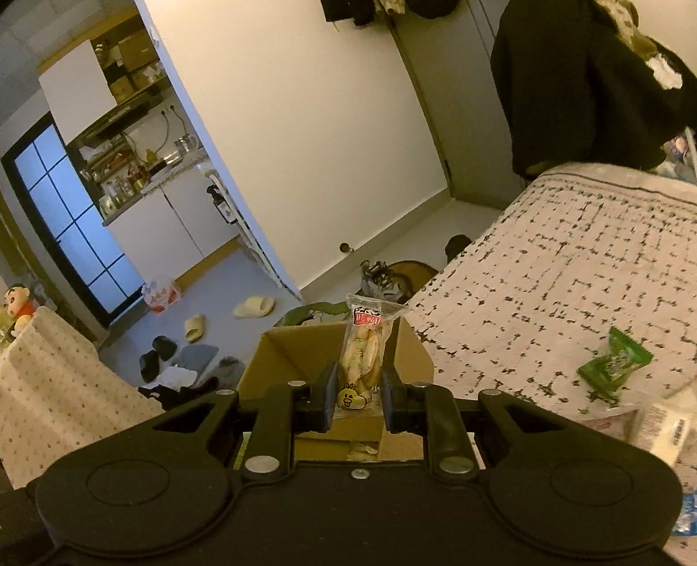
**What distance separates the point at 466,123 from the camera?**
approximately 48.3 inches

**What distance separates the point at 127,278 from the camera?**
approximately 94.7 inches

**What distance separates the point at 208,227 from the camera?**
approximately 87.2 inches

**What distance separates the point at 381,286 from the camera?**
approximately 43.8 inches

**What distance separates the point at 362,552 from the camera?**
approximately 1.4 inches

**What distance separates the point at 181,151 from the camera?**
approximately 88.3 inches

